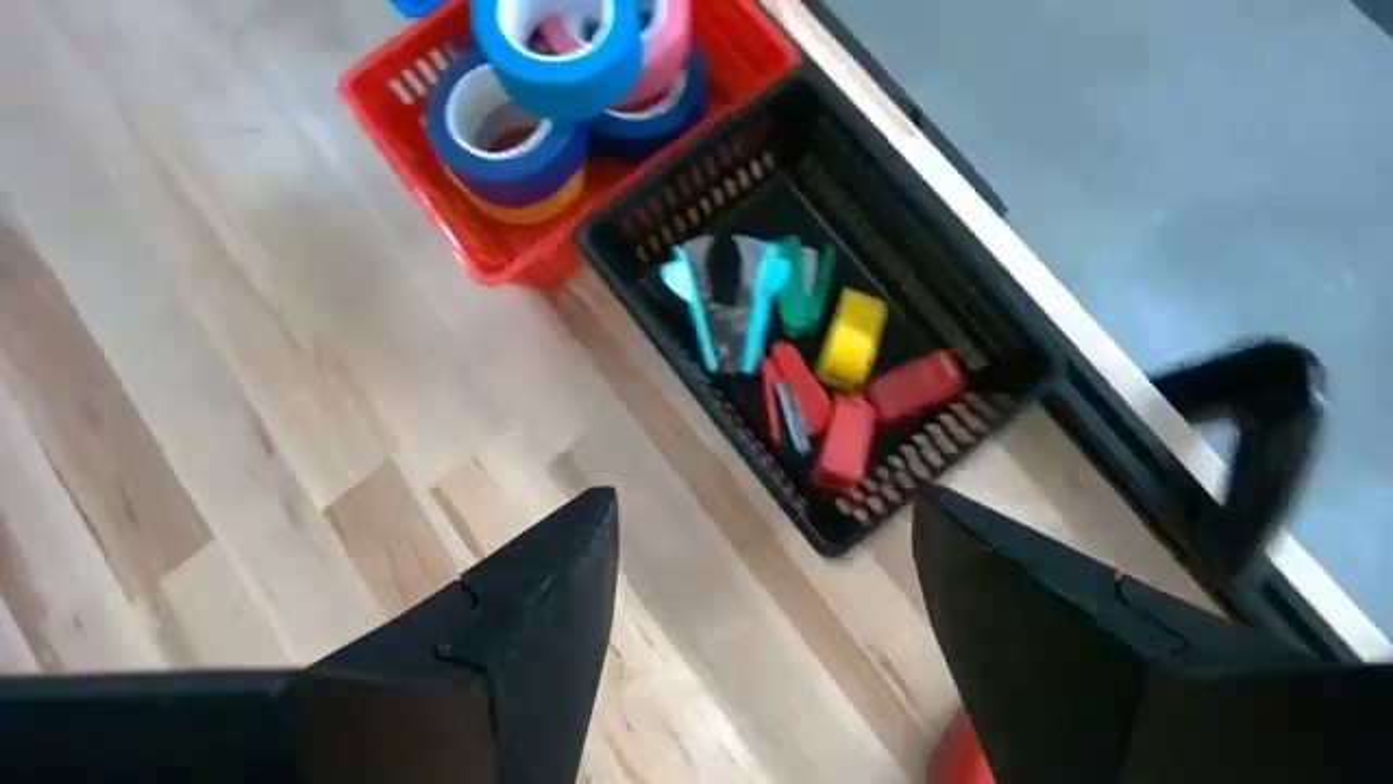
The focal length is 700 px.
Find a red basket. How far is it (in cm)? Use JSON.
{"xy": [756, 66], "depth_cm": 29.3}
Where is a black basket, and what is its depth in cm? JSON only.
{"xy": [780, 175], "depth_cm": 31.4}
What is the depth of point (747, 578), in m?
0.29
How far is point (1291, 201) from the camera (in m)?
1.19
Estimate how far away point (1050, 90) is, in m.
1.25
